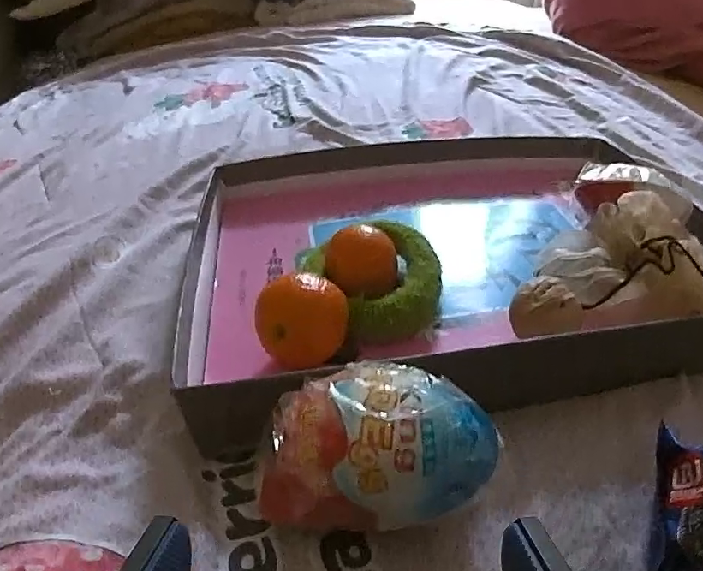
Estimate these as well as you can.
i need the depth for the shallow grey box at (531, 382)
7.9 inches
